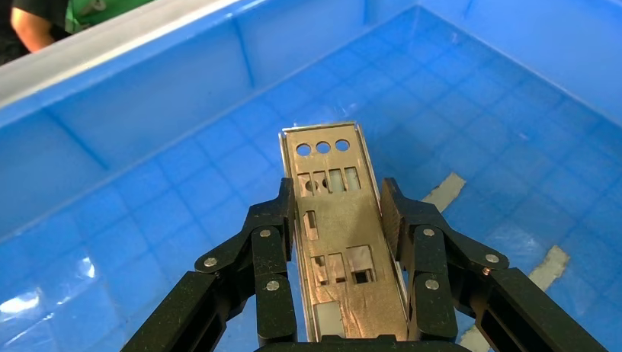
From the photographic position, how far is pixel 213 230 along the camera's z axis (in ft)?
0.666

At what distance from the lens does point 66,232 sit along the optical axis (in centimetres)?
20.6

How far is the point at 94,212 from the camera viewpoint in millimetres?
213

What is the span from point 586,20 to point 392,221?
212 mm

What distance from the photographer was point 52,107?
175 millimetres

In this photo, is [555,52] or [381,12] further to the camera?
[381,12]

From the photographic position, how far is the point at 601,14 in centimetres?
21.5

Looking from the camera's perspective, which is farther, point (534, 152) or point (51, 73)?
point (51, 73)

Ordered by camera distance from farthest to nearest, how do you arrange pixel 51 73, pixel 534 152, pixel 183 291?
1. pixel 51 73
2. pixel 534 152
3. pixel 183 291

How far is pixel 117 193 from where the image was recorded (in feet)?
0.718

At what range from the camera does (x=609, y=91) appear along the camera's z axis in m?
0.231

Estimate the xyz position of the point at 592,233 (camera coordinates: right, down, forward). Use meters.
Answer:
(0.169, 0.034, 0.193)

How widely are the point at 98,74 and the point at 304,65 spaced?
14.6cm

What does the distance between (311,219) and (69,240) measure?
0.155 metres

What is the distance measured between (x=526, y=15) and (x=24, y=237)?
379mm

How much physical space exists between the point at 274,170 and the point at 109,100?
0.104 meters

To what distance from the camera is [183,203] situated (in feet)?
0.698

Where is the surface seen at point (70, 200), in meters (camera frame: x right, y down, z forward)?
(-0.157, 0.016, 0.216)

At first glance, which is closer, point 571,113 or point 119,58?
point 119,58

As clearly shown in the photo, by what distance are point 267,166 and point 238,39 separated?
0.279 ft

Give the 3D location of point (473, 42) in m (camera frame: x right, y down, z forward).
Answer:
(0.139, -0.115, 0.282)

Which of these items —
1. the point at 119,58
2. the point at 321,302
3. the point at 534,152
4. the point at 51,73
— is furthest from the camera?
the point at 51,73

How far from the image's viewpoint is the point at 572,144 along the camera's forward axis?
0.744 ft
